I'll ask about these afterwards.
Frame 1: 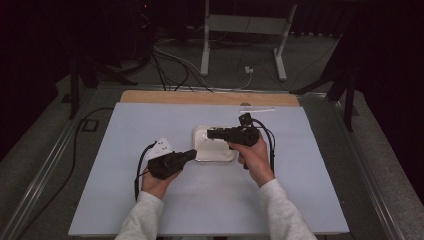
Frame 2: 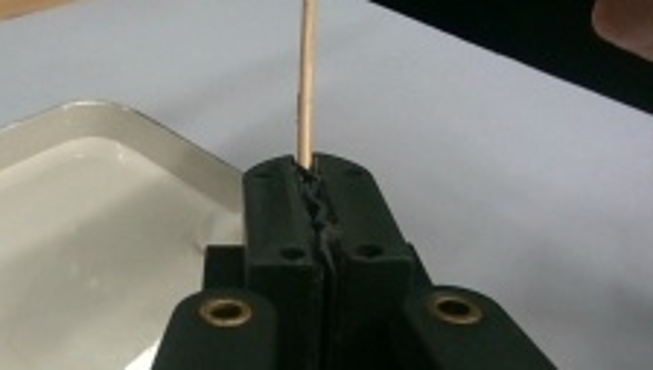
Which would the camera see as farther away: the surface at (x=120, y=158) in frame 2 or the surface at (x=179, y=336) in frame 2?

the surface at (x=120, y=158) in frame 2

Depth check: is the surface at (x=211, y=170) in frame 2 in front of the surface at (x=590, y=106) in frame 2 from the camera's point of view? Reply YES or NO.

YES

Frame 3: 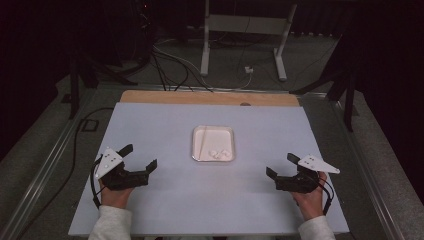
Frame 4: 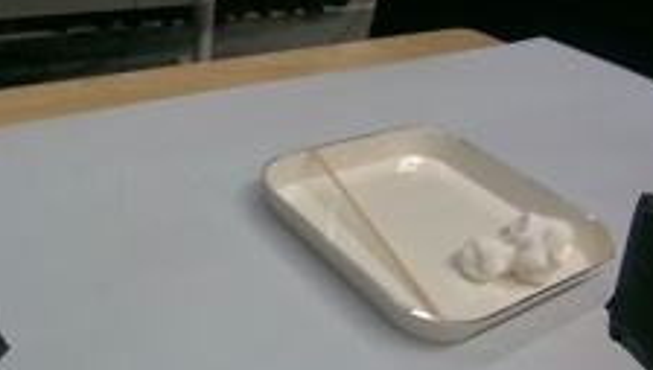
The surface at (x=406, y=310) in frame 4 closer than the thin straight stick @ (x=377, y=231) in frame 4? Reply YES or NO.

YES

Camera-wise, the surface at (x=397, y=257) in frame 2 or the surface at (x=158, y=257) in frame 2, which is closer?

the surface at (x=397, y=257) in frame 2

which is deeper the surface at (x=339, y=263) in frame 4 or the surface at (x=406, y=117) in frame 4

the surface at (x=406, y=117) in frame 4

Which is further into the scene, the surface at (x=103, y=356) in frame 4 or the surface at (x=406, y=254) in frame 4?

the surface at (x=406, y=254) in frame 4

